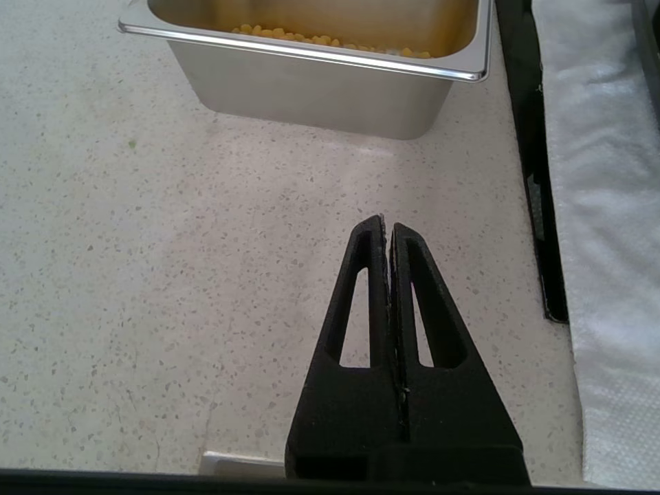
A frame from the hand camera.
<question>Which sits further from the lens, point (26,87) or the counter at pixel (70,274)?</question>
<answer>point (26,87)</answer>
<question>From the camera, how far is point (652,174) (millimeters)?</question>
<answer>300</answer>
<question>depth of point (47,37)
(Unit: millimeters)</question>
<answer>400</answer>
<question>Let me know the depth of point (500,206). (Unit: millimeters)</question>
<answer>298</answer>
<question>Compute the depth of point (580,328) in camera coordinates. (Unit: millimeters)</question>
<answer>260</answer>
